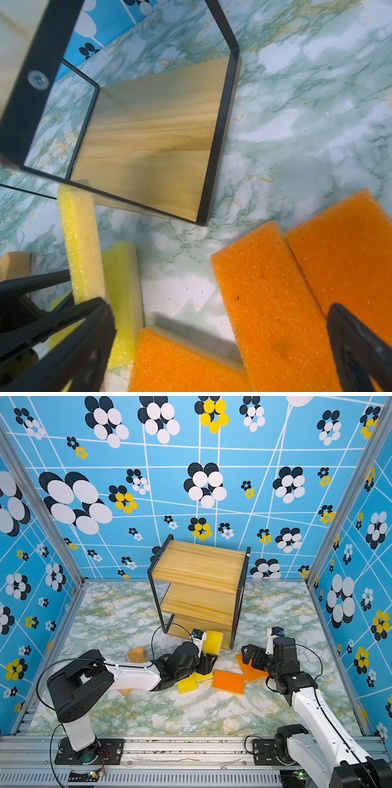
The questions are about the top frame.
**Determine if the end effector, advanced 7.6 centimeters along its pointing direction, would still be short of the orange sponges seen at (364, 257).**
no

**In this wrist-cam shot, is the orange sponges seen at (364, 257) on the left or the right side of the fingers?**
right

